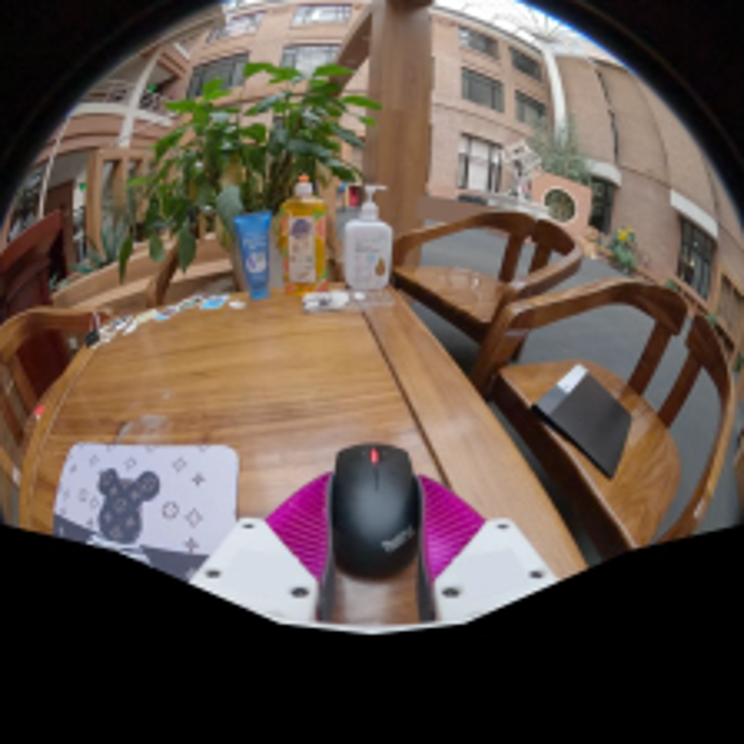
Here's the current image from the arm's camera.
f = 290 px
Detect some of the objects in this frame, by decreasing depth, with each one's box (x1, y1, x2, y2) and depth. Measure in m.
- wooden chair: [392, 213, 585, 342]; 0.972 m
- black notebook: [531, 365, 631, 478]; 0.516 m
- white pump bottle: [345, 186, 392, 292]; 0.481 m
- blue tube: [236, 209, 272, 299]; 0.432 m
- yellow dish soap bottle: [279, 176, 329, 296]; 0.431 m

